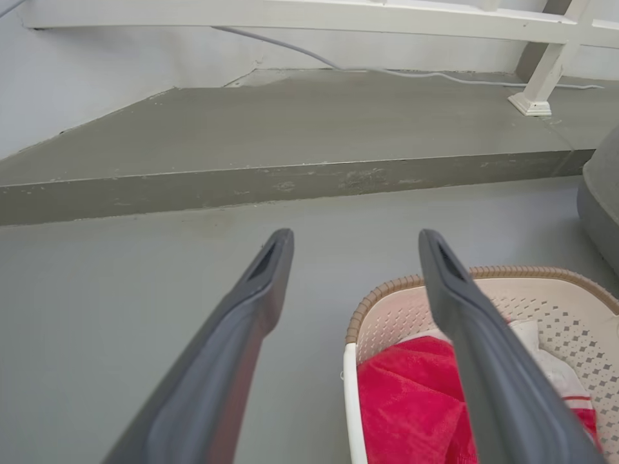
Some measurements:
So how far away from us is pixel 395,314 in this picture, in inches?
11.9 in.
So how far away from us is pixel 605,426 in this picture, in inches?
10.5 in.
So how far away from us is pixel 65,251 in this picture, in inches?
17.9 in.
